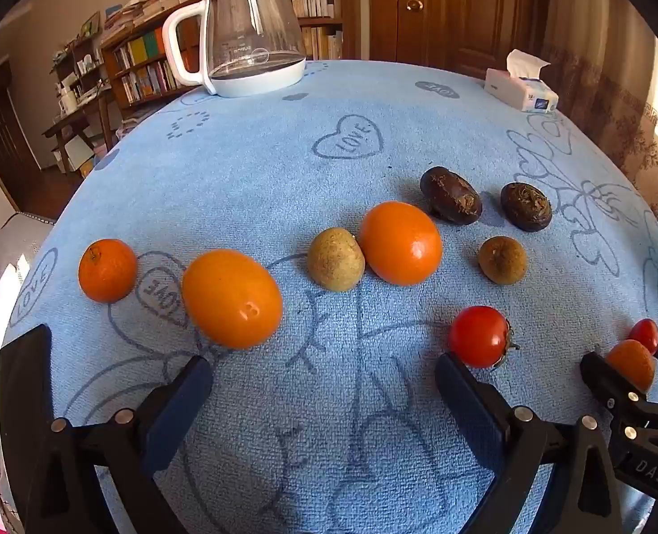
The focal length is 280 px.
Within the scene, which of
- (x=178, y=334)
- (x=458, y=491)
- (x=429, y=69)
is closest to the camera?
(x=458, y=491)

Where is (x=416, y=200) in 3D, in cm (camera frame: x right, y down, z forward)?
(5.7, -4.3, 16.8)

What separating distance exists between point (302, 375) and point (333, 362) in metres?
0.014

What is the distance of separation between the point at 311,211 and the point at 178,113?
275 millimetres

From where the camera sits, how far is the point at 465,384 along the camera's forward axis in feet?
0.259

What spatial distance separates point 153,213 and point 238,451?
0.166 m

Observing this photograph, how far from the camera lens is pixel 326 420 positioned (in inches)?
3.62

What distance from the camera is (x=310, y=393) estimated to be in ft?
0.324

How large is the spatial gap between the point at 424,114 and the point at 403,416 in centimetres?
28.6

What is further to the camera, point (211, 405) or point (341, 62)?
point (341, 62)

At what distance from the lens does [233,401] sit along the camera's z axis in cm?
9.6

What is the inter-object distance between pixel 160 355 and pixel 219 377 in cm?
3.3

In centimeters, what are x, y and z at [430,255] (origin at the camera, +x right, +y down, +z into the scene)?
(4.5, -0.5, 11.5)

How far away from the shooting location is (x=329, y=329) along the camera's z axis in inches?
4.63

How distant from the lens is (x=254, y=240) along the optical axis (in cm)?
15.0

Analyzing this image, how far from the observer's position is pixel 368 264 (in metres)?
0.137

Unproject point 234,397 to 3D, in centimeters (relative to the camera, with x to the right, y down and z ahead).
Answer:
(-3.8, 5.2, 9.8)

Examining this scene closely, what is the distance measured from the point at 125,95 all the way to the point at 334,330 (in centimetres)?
217.9

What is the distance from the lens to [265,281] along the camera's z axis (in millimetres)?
107

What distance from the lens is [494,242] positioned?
0.123 meters

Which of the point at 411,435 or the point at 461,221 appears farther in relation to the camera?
the point at 461,221

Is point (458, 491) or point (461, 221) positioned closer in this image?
point (458, 491)

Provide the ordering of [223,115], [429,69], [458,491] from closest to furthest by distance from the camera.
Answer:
[458,491] → [223,115] → [429,69]
